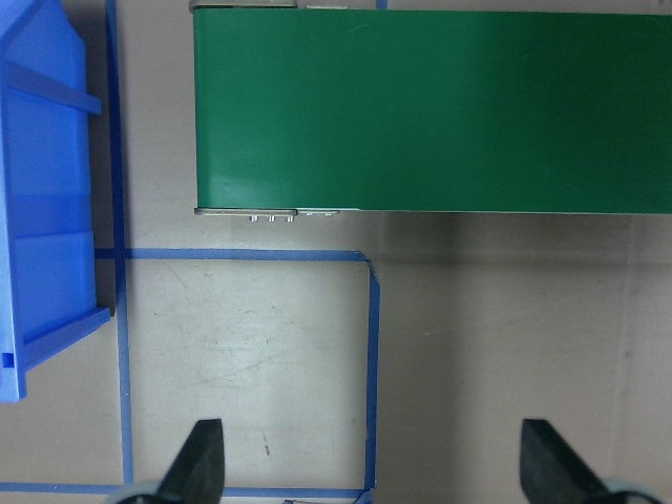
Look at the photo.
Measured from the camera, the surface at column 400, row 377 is 47.3 cm away.
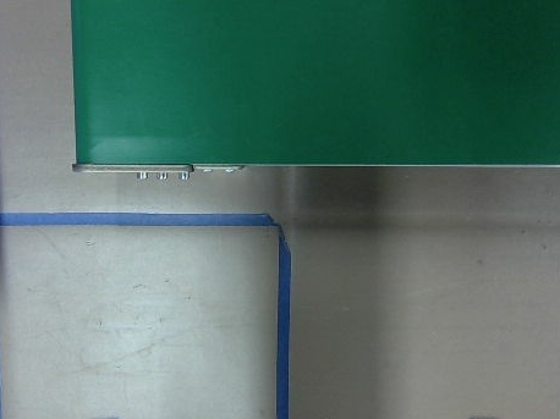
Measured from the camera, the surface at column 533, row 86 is 39.4 cm away.
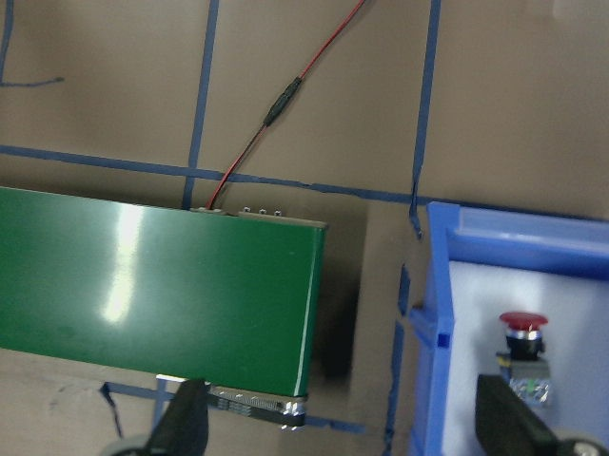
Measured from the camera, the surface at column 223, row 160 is 47.6 cm away.
